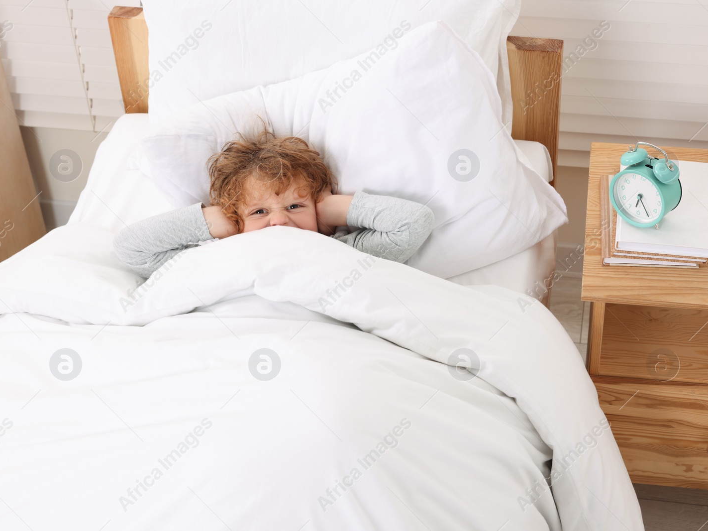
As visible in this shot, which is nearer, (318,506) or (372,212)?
(318,506)

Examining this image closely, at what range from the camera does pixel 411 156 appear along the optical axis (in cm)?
114

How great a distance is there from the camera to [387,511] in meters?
0.75

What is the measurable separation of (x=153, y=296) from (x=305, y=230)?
0.26m

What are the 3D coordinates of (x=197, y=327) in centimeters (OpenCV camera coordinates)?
(-23, 9, 95)

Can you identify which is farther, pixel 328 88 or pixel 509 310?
pixel 328 88

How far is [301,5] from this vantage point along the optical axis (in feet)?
4.14

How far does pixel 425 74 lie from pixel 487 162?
0.19 meters

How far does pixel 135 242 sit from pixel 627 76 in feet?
3.66

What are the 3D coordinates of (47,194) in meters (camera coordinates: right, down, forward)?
(-0.94, -0.22, 2.04)

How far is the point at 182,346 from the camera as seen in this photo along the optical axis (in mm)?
896

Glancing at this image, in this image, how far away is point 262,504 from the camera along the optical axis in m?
0.74

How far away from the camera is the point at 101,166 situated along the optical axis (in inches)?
58.7

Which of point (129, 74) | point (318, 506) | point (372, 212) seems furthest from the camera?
point (129, 74)

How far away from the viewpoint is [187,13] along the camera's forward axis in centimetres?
130

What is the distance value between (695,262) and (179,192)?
3.00 feet

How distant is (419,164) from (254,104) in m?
0.35

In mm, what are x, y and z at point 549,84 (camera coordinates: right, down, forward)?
(409, -378, 1370)

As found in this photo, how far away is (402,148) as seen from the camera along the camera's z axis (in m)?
1.14

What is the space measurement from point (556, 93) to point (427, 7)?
345mm

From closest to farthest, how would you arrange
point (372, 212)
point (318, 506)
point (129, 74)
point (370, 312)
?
point (318, 506) → point (370, 312) → point (372, 212) → point (129, 74)

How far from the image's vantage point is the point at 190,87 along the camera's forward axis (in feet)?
4.36
